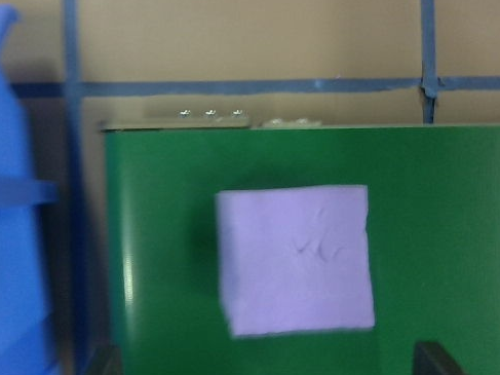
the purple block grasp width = 7.4 cm
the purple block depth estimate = 23.2 cm
